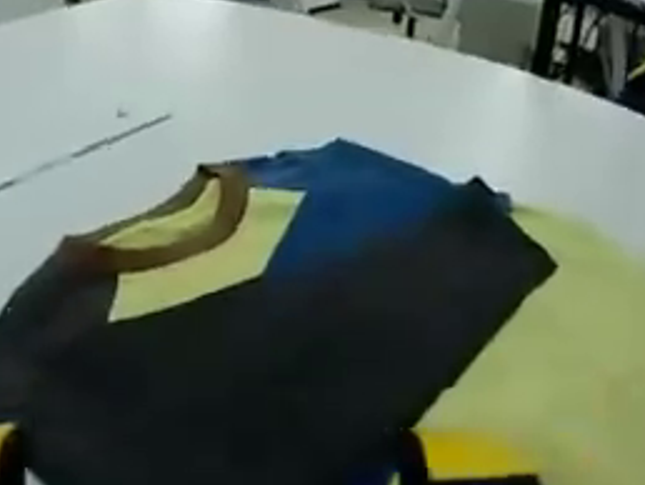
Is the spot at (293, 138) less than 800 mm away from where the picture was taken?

Yes

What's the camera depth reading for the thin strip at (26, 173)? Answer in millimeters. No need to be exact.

366 mm

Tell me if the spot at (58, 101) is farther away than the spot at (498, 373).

Yes

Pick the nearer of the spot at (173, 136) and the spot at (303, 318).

The spot at (303, 318)

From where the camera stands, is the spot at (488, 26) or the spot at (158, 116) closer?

The spot at (158, 116)

